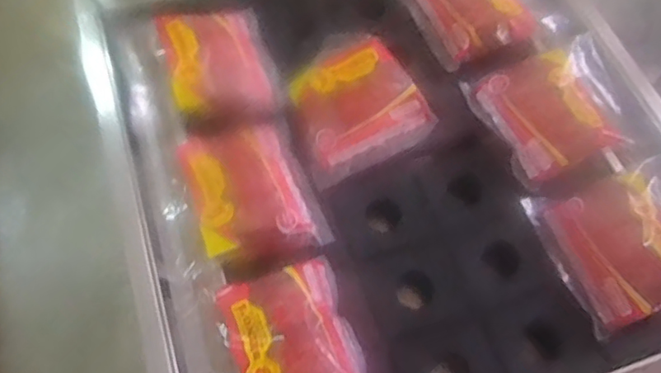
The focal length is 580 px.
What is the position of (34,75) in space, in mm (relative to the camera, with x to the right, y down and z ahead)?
(-869, -325, 1696)

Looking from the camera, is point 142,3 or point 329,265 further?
point 142,3

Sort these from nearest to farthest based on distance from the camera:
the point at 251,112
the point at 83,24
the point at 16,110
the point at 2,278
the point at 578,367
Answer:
1. the point at 578,367
2. the point at 251,112
3. the point at 83,24
4. the point at 2,278
5. the point at 16,110

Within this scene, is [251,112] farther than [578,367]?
Yes

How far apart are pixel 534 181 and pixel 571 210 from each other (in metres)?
0.047

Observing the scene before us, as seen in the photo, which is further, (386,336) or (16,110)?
(16,110)

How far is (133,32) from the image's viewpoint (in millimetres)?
675

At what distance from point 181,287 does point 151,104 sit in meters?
0.204

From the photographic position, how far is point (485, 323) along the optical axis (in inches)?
22.13

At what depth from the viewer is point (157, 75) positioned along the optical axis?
0.645 meters

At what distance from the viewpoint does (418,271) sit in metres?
0.580

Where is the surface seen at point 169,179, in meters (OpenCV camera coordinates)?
(-0.165, -0.007, 0.591)

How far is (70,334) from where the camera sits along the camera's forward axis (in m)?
1.374

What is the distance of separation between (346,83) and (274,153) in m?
0.109

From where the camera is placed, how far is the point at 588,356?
21.36 inches

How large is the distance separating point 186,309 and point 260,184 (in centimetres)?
13.5

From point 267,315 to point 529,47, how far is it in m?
0.433

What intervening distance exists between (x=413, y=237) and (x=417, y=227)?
12 mm

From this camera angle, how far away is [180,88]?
1.963 ft

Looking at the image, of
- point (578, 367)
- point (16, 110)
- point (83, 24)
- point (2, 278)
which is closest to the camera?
point (578, 367)

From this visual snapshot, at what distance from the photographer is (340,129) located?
60.7cm

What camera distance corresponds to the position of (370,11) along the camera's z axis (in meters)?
0.730

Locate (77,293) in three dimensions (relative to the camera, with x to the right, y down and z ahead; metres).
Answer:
(-0.621, 0.262, 1.417)
